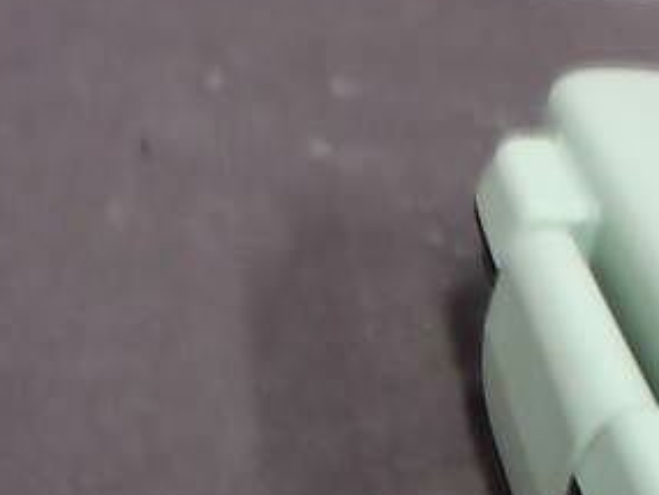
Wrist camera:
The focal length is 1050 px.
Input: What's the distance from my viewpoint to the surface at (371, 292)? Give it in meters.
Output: Close to 0.377 m.
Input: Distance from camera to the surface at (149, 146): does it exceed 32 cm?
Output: Yes
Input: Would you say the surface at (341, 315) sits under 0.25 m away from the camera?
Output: No
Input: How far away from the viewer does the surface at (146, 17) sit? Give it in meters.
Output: About 0.592 m from the camera.
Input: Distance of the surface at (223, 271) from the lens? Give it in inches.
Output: Looks like 14.9 in.
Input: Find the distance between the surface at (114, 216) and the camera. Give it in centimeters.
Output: The camera is 40.5 cm from the surface at (114, 216).
